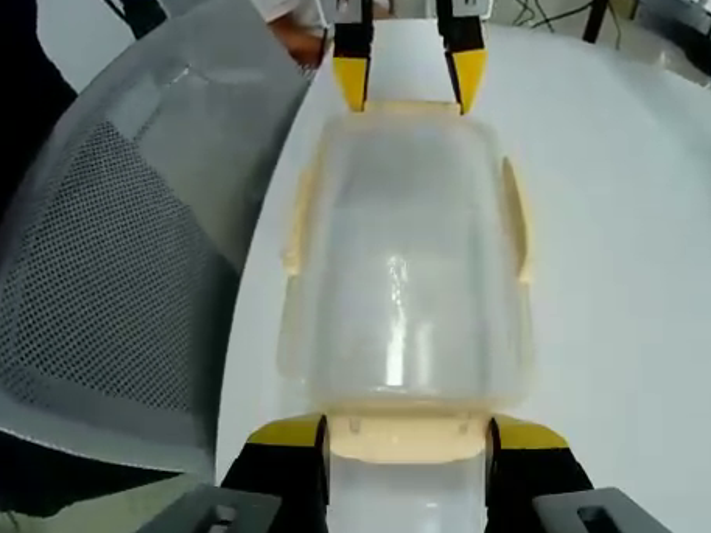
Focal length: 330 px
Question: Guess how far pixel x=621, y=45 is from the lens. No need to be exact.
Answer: 437 millimetres

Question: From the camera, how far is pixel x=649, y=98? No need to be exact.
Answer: 308 millimetres

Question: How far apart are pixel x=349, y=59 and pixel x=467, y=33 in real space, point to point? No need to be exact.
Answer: 70 millimetres

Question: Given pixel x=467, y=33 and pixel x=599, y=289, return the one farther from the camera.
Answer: pixel x=599, y=289

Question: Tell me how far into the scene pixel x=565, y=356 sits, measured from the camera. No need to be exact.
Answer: 183 millimetres

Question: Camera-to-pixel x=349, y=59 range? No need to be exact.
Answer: 164 millimetres

